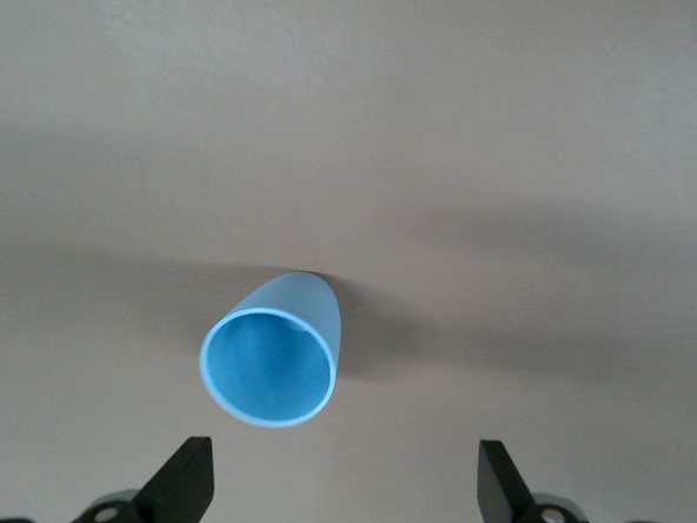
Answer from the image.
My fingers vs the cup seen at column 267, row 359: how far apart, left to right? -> 6.8 cm to the left, approximately.
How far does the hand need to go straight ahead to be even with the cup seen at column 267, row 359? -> 16.4 cm forward.
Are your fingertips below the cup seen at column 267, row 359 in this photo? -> Yes.
